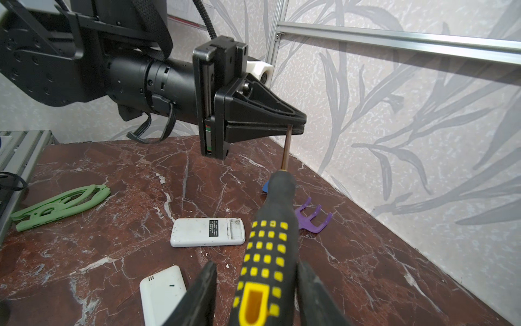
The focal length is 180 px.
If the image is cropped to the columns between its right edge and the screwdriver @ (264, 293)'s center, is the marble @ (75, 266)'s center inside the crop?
no
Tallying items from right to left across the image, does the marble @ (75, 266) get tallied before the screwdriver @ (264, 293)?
no
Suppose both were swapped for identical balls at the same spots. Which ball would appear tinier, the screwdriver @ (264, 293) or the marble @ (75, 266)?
the marble
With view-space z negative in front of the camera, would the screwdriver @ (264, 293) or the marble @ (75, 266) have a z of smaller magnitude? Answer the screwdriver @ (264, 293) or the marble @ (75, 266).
the screwdriver
